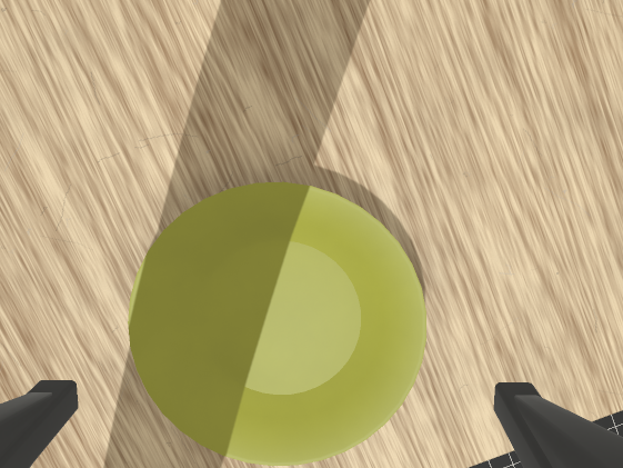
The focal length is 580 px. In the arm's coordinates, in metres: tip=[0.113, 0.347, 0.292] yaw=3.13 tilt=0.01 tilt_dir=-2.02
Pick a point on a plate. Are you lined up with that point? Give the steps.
Plate: pixel (277, 324)
Where the gripper would land: (315, 205)
Gap right in the image: about -0.026 m
Gap up in the image: about -0.084 m
Image right, in the arm's axes = (cos(yaw), sin(yaw)) = (cos(3.13), sin(3.13)) = (-1.000, 0.012)
Image up, in the arm's axes = (-sin(yaw), cos(yaw)) = (-0.012, -1.000)
Move = gap right * image right + gap up * image up = -0.026 * (-1.000, 0.012) + (-0.084) * (-0.012, -1.000) = (0.027, 0.084) m
New position = tip + move = (0.113, 0.347) + (0.027, 0.084) = (0.140, 0.431) m
Length of the move = sqrt(0.027^2 + 0.084^2) = 0.088 m
Lined up (within 0.02 m)? 0.088 >= 0.02, so no
